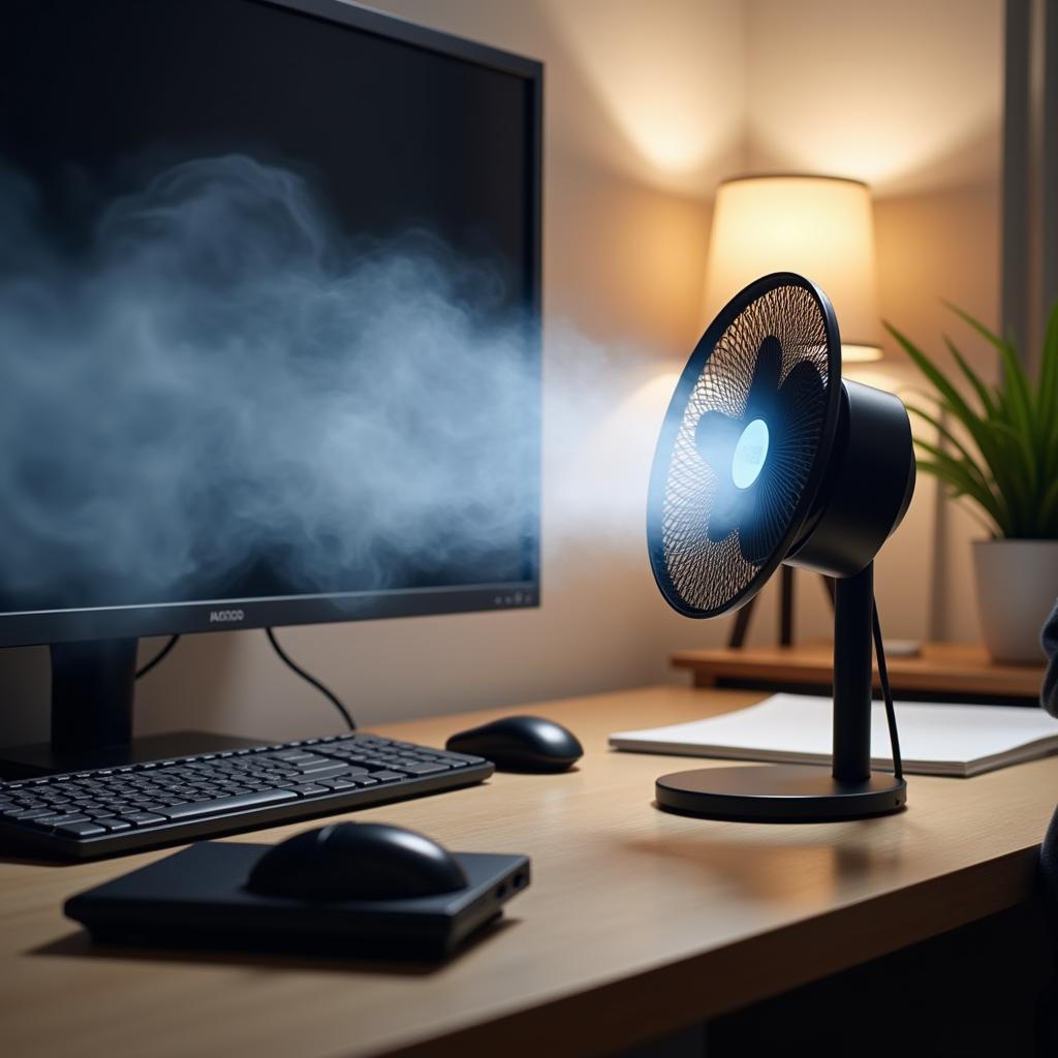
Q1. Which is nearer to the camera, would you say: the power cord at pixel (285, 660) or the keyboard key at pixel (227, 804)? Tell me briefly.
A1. I'd say the keyboard key.

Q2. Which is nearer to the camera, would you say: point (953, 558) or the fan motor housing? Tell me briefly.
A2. I'd say the fan motor housing.

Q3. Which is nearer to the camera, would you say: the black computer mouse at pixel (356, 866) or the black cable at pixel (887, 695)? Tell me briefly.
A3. I'd say the black computer mouse.

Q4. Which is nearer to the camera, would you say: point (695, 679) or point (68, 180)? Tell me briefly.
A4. I'd say point (68, 180).

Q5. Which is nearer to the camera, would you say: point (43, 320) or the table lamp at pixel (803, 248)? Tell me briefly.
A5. I'd say point (43, 320).

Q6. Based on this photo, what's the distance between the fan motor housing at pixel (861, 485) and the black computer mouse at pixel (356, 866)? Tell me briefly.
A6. About 0.45 m.

